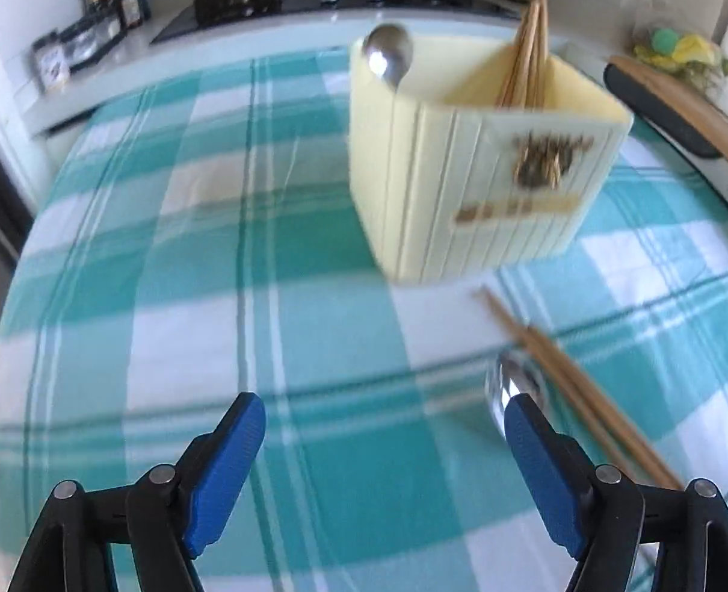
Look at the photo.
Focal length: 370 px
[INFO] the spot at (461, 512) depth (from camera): 6.4 in.
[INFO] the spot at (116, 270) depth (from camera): 9.8 in.
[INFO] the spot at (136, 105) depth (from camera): 16.5 in.
